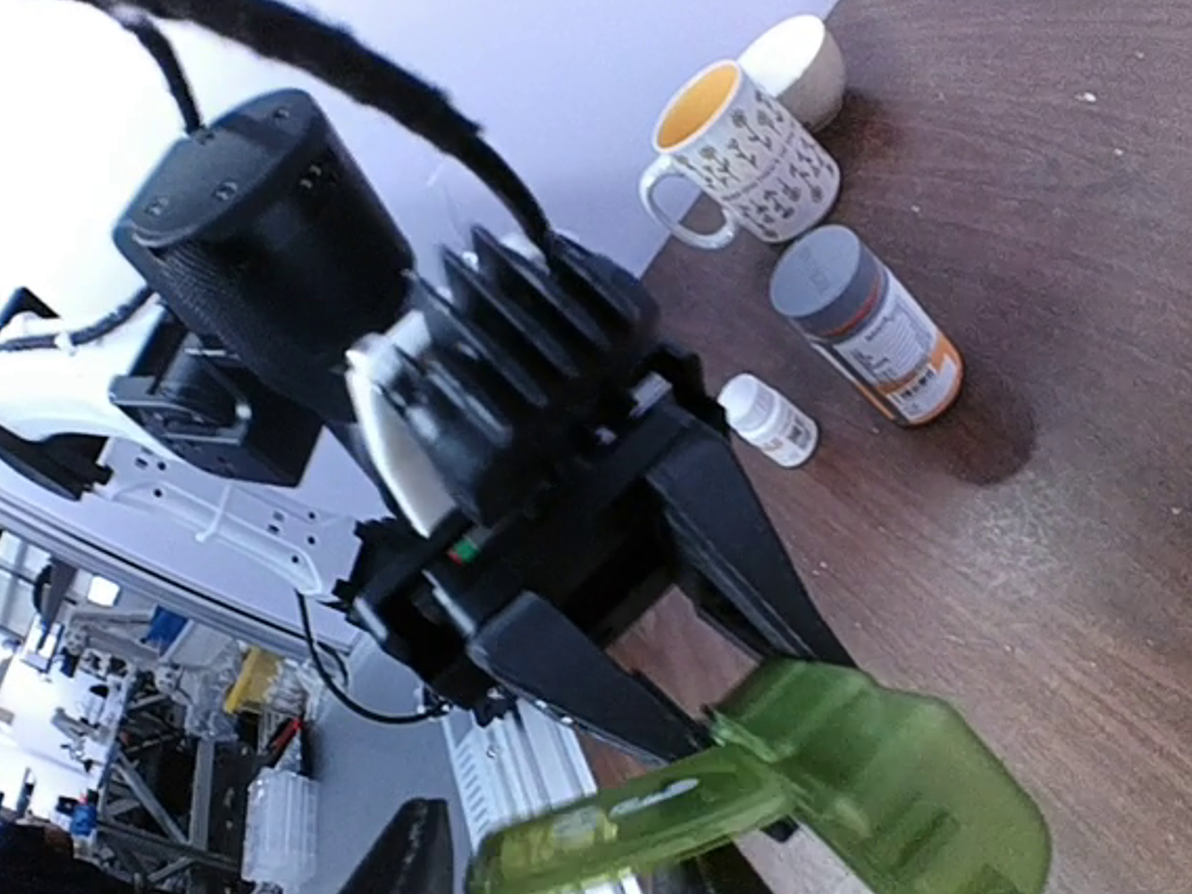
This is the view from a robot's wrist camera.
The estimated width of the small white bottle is 3.2 cm.
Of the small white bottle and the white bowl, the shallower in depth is the small white bottle.
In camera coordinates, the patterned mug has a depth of 43.0 cm.
